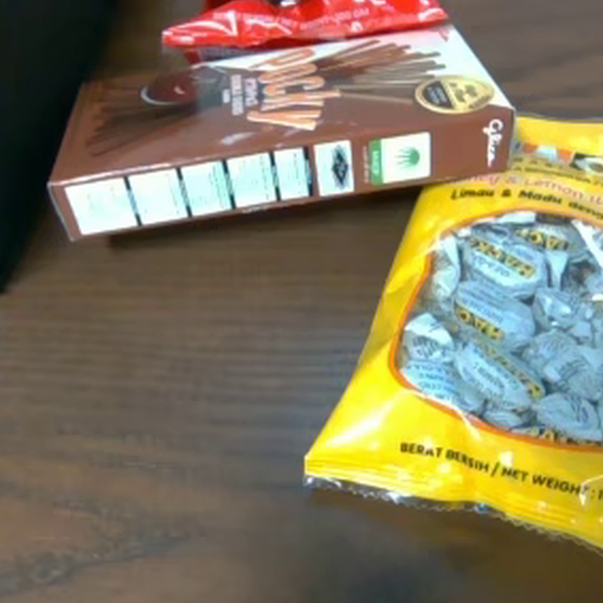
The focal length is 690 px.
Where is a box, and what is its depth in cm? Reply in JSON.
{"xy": [299, 126], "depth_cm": 21.8}
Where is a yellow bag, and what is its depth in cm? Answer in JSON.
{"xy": [527, 410], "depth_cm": 17.9}
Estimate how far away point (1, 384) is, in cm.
22.3
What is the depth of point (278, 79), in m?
0.243
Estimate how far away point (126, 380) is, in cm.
22.1
